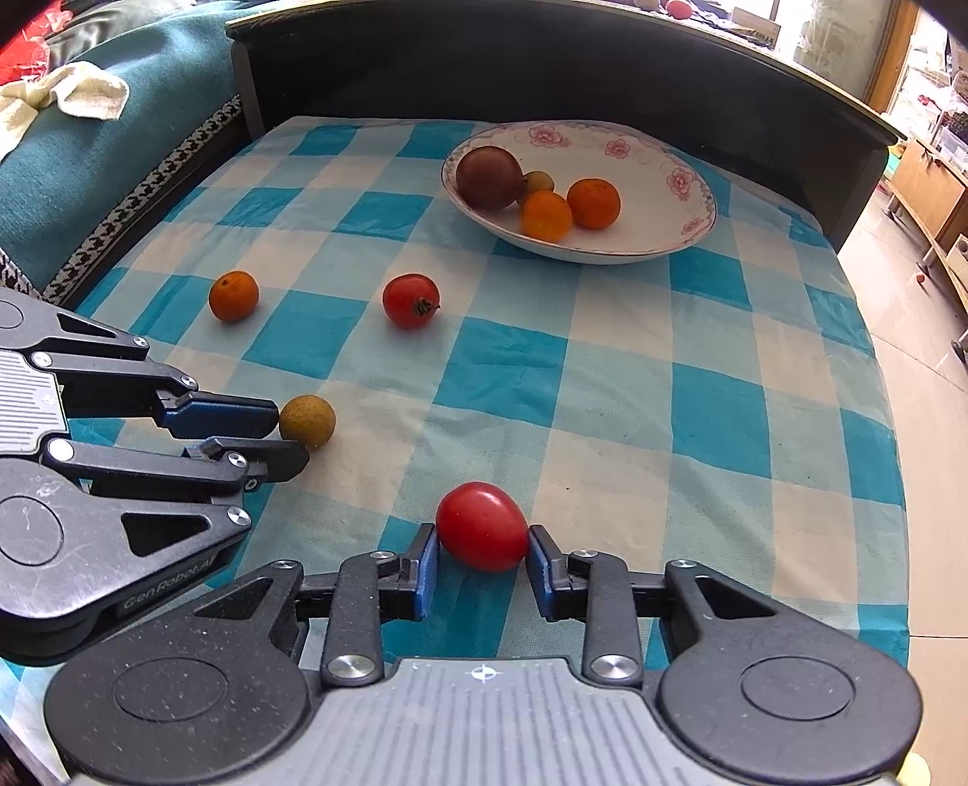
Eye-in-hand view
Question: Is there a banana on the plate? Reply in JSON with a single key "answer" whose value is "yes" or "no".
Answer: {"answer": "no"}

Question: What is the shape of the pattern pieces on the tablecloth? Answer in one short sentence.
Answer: The tablecloth's pattern is made of squares, like a checkerboard.

Question: gripper aperture needed for the red tomato at pixel 483,526?
Answer: ~0.030 m

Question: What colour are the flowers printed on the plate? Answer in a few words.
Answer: Pink

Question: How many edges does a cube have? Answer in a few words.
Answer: Twelve edges

